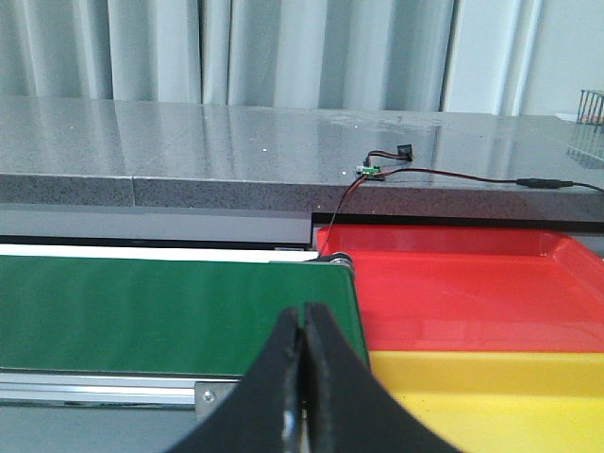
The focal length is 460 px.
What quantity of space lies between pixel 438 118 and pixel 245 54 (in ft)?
1.677

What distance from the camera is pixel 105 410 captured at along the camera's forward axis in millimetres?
300

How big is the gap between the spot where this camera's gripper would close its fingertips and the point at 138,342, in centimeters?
23.6

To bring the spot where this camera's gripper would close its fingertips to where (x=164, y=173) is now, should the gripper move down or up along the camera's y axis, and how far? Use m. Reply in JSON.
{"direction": "up", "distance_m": 0.085}

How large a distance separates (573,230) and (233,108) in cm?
77.7

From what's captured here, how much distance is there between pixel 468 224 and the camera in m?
0.603

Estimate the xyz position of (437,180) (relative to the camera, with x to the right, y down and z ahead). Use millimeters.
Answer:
(177, -44, 596)

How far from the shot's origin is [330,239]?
1.922 ft

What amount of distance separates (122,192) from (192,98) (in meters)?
0.709

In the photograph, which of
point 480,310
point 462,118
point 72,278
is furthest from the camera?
point 462,118

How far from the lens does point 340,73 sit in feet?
4.040

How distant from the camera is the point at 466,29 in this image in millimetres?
1128

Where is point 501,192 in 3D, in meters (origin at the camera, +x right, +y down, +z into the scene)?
(0.246, -0.028, 0.569)

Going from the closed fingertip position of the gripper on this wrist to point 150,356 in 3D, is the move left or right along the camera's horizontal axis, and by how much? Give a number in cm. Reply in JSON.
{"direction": "left", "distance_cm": 10.0}

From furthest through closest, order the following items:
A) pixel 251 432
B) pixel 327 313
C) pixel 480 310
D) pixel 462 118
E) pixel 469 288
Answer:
1. pixel 462 118
2. pixel 469 288
3. pixel 480 310
4. pixel 327 313
5. pixel 251 432

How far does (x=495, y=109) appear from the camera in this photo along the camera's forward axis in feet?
3.846

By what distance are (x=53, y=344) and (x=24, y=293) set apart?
8.2 centimetres

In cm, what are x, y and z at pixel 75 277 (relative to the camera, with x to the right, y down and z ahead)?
(-18.8, 5.2, 39.2)

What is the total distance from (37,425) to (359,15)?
3.668 ft

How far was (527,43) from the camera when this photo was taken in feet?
3.658

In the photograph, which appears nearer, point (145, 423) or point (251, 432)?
point (251, 432)

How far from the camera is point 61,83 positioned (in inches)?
48.49

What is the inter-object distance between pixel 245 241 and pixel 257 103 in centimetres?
74.1

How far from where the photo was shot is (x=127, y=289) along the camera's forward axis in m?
0.377

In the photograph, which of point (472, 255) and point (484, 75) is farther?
point (484, 75)

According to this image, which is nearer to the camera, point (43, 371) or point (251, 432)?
point (251, 432)

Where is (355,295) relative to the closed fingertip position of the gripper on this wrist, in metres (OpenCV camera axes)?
(0.043, 0.034, 0.264)
